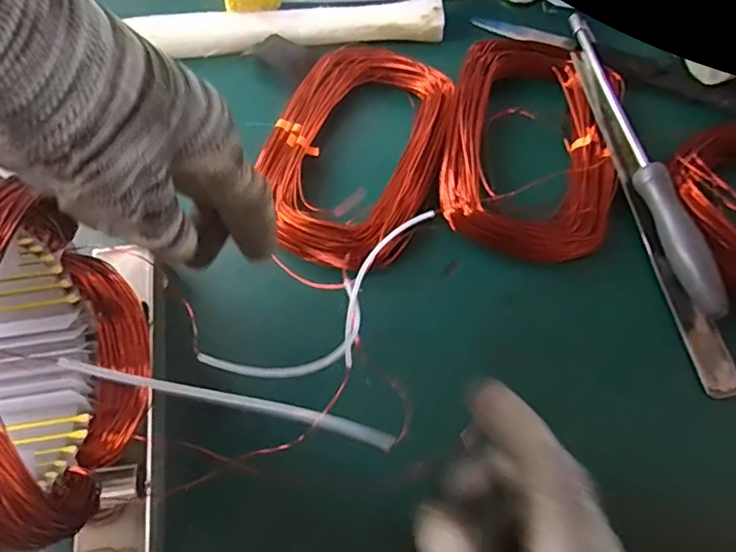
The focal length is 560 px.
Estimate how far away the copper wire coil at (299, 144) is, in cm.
39.7
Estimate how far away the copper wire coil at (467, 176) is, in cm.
39.7
